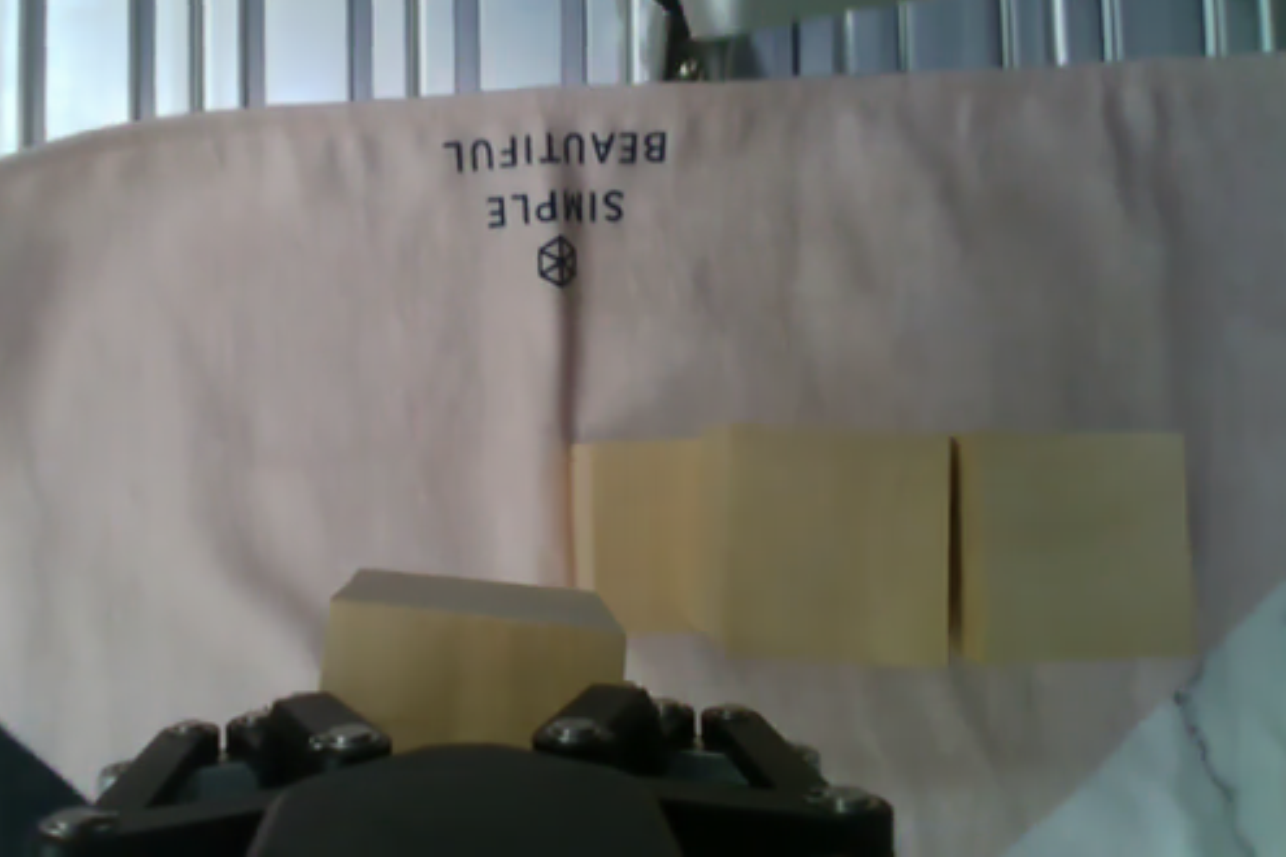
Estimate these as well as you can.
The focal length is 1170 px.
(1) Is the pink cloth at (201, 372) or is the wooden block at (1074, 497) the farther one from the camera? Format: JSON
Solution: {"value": "pink cloth"}
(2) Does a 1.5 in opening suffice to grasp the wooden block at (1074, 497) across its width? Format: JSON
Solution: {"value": false}
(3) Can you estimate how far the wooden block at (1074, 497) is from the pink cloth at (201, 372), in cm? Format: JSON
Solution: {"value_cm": 28.5}
